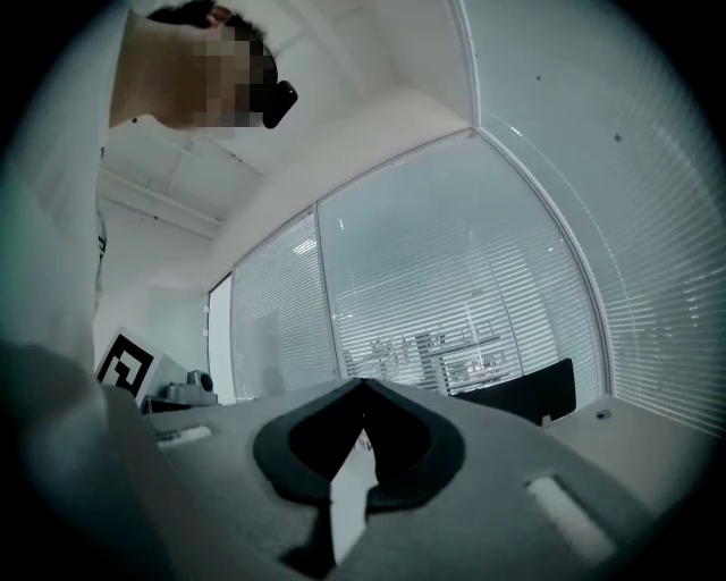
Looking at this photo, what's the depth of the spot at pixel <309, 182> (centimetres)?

116.5

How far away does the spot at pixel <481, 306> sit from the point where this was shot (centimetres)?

57.5

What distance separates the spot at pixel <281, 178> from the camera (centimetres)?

136.5

